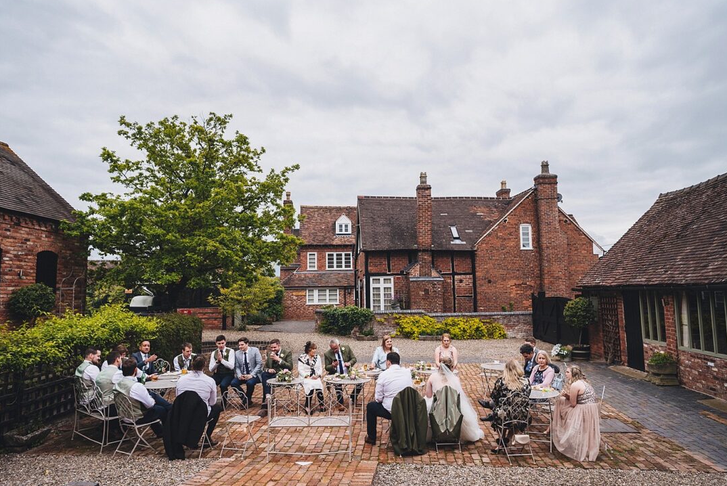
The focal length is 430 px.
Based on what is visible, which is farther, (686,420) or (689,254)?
(689,254)

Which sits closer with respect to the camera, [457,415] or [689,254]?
[457,415]

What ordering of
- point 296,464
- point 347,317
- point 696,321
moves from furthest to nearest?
point 347,317, point 696,321, point 296,464

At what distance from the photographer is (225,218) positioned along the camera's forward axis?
55.6ft

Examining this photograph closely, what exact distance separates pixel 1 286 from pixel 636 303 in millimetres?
19217

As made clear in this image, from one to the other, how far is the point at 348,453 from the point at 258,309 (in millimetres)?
23679

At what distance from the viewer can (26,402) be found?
7.15 meters

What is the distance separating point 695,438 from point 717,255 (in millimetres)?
4771

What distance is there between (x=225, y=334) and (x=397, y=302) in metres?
9.51

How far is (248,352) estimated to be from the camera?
376 inches

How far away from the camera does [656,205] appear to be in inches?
610

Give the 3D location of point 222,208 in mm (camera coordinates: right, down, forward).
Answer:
(-5399, -1306, 16484)

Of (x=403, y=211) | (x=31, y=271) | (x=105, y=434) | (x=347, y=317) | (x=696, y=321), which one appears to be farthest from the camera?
(x=403, y=211)

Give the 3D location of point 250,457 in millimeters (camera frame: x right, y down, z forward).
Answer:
(-1691, 3194, 6444)

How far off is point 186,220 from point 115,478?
11322mm

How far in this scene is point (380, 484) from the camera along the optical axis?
5.48m

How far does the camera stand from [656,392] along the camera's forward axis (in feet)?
33.6

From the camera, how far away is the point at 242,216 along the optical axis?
17.1 metres

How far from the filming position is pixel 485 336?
21.2 metres

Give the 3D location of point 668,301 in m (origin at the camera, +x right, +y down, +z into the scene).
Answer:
(7.87, 1.51, 11.23)

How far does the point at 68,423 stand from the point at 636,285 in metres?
13.7

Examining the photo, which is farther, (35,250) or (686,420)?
(35,250)

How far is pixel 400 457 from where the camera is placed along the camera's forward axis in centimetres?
640
